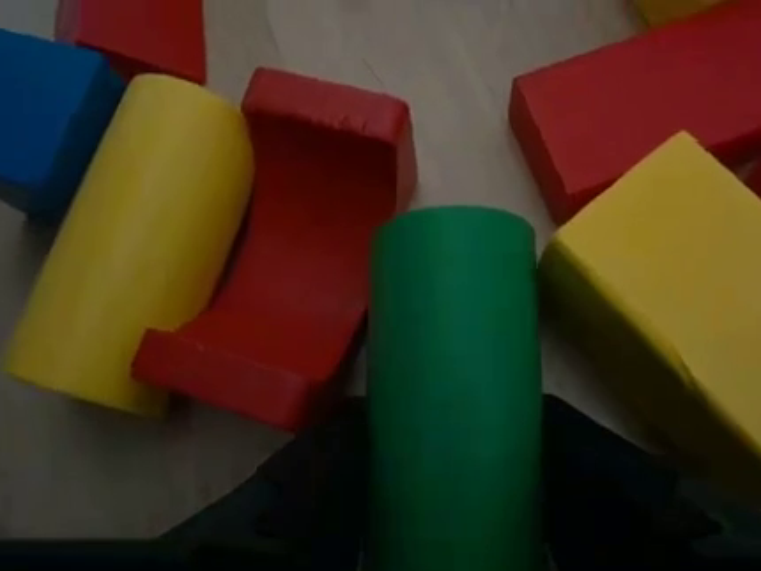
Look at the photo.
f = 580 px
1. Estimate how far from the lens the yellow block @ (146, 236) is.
Depth: 9 cm.
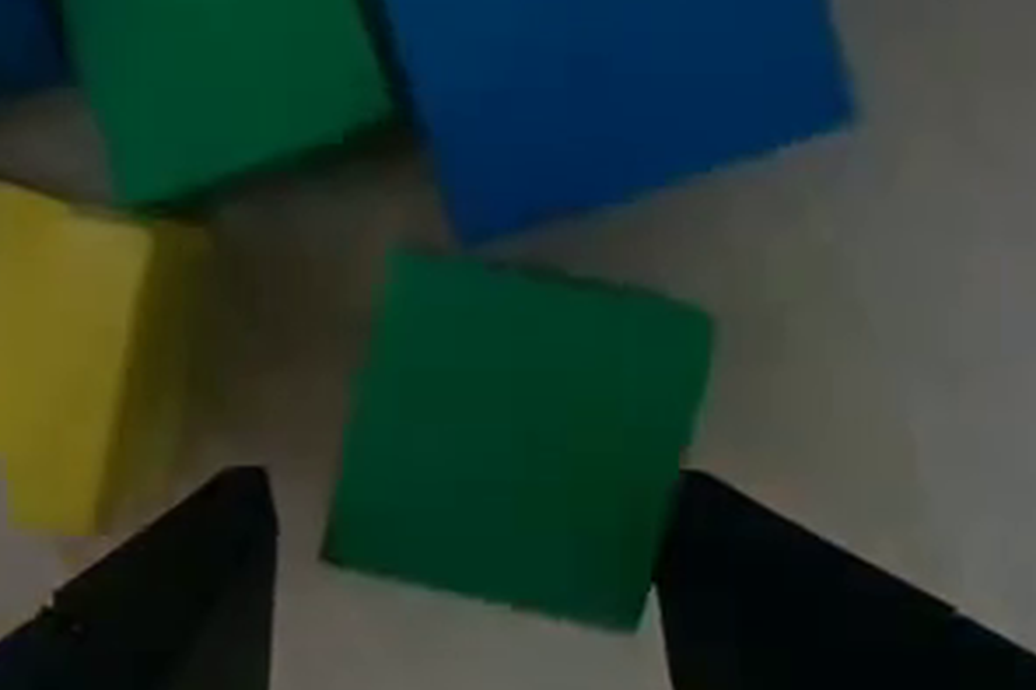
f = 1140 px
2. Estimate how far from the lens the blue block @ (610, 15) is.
Depth: 9 cm.
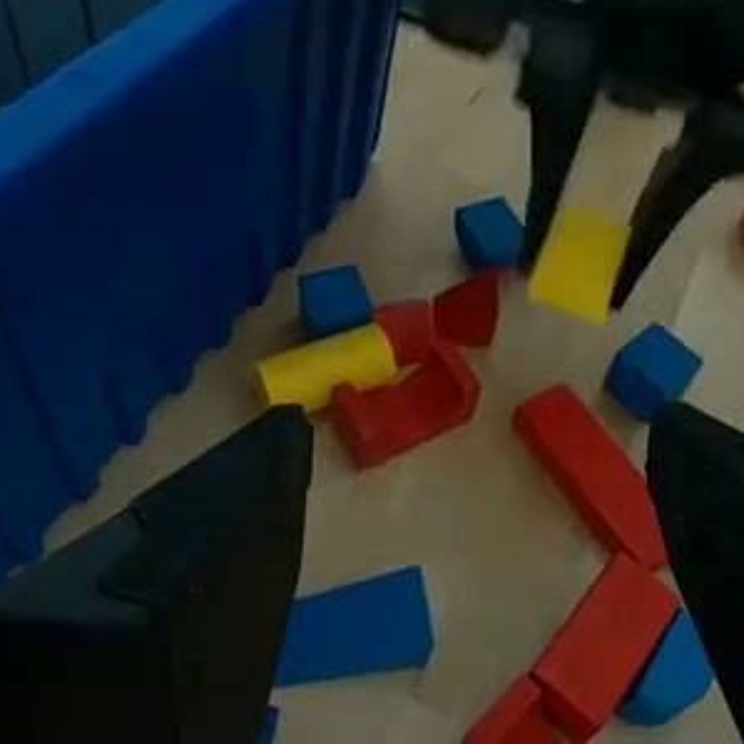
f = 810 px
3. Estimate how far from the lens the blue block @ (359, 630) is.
Depth: 30 cm.
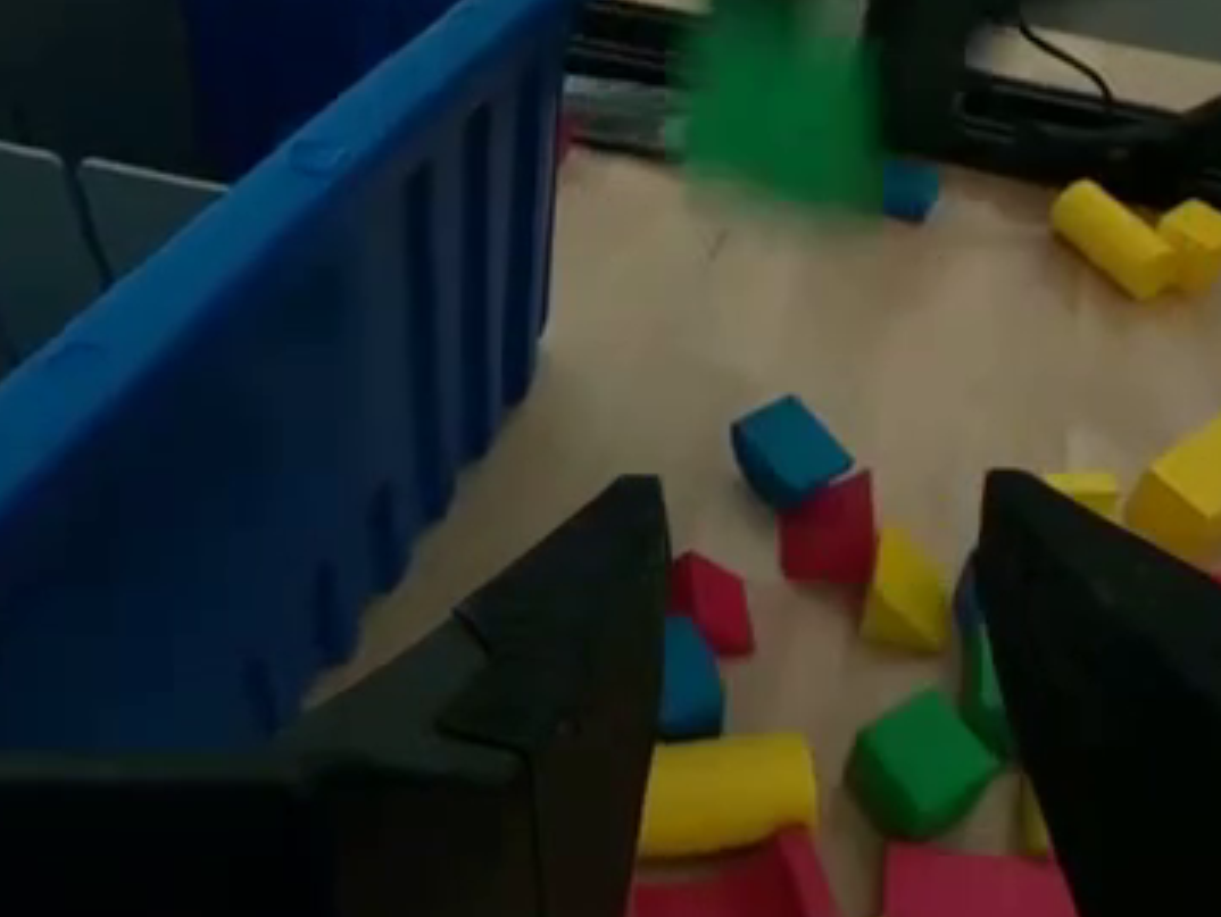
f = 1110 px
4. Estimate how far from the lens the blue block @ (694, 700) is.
Depth: 33 cm.
